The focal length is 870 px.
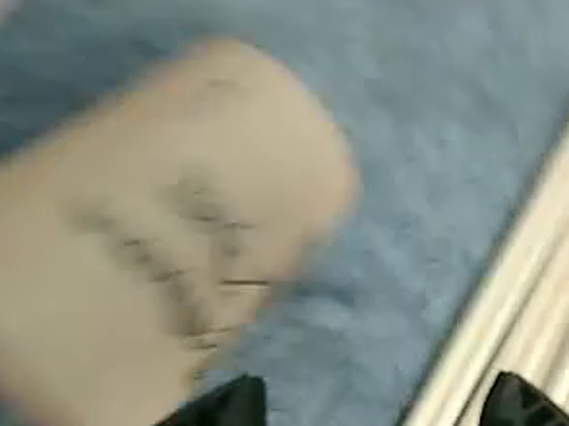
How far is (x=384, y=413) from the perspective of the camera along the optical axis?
238mm

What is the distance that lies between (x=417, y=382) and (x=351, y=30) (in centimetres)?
11.5

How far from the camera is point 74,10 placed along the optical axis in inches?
10.73

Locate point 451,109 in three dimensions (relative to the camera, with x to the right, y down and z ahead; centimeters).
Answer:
(5.3, -3.3, 27.6)

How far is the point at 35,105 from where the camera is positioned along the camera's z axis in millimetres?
260

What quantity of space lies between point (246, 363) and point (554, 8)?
6.33 inches

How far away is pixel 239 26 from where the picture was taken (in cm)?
27.8

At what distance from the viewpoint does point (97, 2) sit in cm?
27.4

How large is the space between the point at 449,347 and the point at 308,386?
0.138ft

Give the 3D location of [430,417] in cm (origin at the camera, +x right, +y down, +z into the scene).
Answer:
(4.0, 5.6, 23.7)

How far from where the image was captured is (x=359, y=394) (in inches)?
9.43

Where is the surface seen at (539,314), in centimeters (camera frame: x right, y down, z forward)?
(7.3, 2.9, 24.8)

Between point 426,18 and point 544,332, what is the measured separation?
0.110 m

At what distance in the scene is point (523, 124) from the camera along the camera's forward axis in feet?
0.909

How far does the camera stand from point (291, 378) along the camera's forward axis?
0.783 feet

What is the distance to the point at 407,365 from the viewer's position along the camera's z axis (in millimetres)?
244
